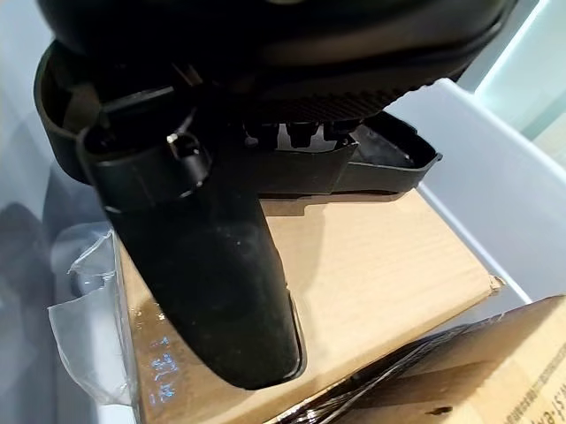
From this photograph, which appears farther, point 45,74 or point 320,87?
point 45,74

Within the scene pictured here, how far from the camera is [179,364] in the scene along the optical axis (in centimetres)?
9.1

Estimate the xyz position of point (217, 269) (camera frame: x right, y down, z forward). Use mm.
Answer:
(-15, 12, 62)

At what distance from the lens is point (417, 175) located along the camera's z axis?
0.570 feet

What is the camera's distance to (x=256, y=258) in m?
0.066

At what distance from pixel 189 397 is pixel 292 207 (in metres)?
0.097

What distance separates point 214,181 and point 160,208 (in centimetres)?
1.2

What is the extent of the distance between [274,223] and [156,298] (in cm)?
8.4

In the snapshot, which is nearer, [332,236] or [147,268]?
[147,268]

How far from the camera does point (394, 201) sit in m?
0.206

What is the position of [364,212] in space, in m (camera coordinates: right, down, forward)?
(0.055, -0.004, 0.178)

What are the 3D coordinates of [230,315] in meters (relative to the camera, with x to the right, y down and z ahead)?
(-0.014, 0.025, 0.069)

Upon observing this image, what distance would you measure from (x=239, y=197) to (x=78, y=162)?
0.163 feet

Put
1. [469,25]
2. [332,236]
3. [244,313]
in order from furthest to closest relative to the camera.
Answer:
[332,236] > [244,313] > [469,25]

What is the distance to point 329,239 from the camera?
150mm

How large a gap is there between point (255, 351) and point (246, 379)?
0.46 inches

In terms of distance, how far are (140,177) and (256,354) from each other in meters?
0.059

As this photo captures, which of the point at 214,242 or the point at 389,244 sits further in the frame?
the point at 389,244

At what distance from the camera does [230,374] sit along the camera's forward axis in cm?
7.9

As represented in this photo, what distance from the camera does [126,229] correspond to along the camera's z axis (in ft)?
0.173

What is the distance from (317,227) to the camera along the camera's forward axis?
14.9 centimetres

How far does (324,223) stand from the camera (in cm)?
15.2

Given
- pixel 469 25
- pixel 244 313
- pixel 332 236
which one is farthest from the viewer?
pixel 332 236
